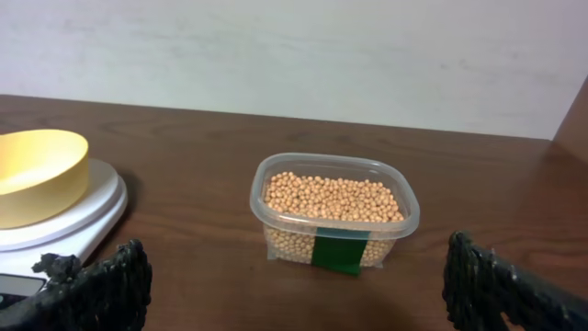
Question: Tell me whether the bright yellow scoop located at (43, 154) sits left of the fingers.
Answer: yes

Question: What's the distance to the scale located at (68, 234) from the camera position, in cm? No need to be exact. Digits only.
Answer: 28

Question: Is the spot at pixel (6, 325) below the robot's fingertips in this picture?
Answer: yes

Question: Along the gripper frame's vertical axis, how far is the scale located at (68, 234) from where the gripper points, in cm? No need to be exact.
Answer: 10 down

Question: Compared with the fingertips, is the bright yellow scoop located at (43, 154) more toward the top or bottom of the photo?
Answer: top

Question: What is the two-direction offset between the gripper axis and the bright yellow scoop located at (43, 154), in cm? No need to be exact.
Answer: 27 to the left and 5 down

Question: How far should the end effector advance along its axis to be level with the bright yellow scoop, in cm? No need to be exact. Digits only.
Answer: 22

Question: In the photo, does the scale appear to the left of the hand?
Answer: yes

